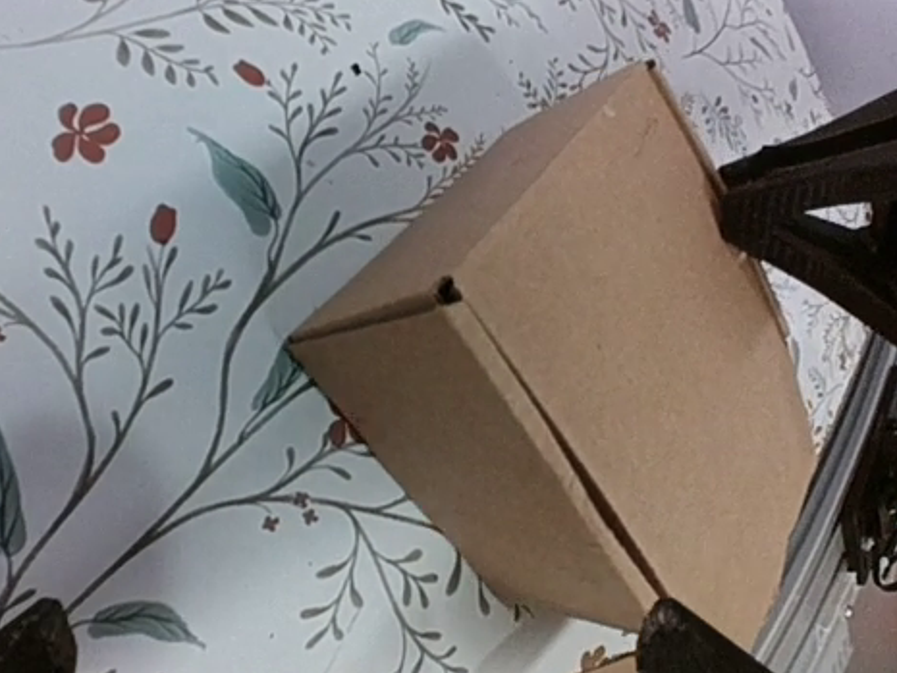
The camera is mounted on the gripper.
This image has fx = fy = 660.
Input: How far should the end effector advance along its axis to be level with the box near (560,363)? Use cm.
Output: 4.2 cm.
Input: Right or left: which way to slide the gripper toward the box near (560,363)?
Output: Right.
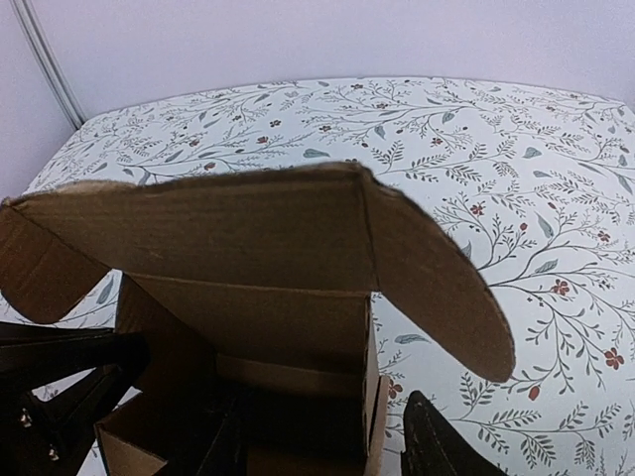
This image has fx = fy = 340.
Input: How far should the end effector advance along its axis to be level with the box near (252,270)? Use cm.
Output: 1.6 cm.
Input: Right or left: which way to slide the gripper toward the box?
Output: Left.
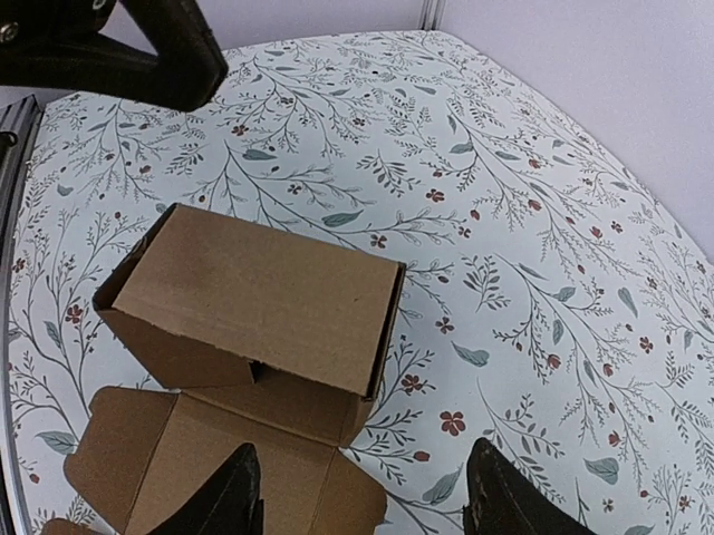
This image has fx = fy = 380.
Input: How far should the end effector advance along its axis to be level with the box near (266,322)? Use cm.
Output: 5.0 cm.
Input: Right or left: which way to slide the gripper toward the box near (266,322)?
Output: Left.
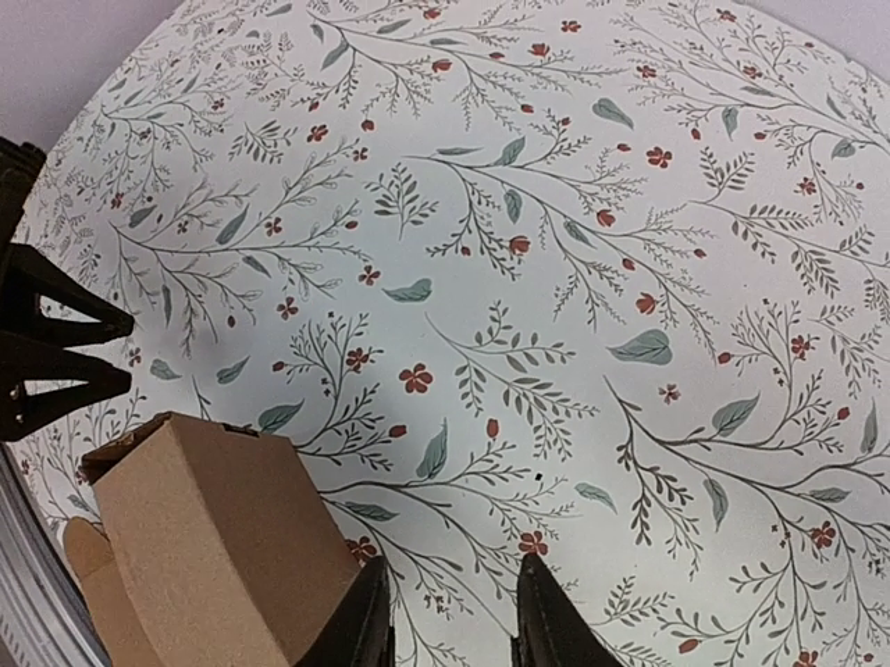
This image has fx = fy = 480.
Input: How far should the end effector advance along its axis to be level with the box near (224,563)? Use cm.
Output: 2.9 cm.
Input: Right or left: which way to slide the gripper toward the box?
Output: Left.
